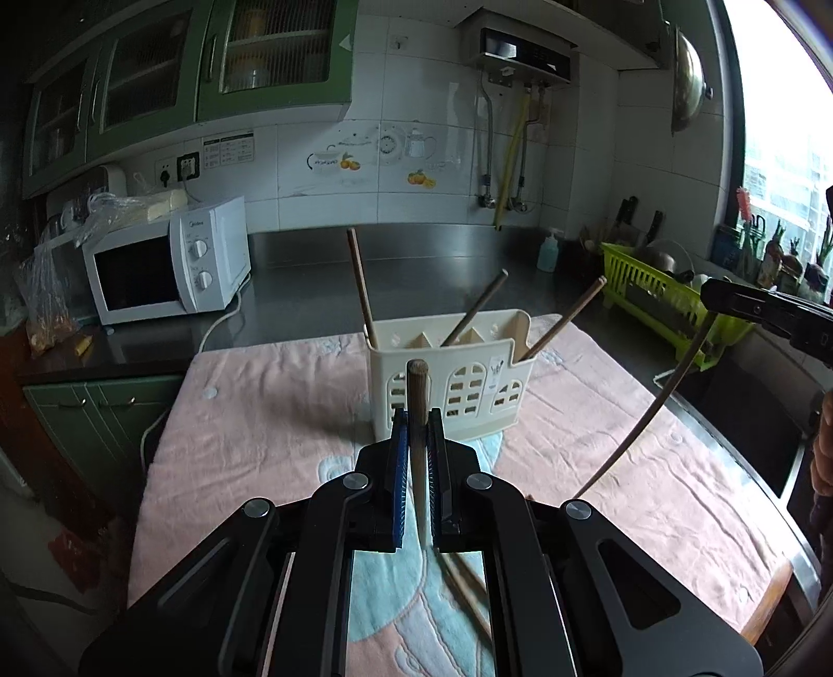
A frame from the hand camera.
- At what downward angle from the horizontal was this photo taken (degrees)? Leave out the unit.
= 29
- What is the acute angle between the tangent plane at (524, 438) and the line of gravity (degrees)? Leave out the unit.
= 90
